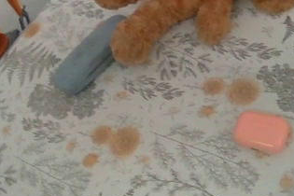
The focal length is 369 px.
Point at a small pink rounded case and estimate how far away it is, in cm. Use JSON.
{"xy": [261, 132], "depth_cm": 41.7}
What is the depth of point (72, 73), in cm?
58.2
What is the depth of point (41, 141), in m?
0.571
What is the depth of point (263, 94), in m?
0.466
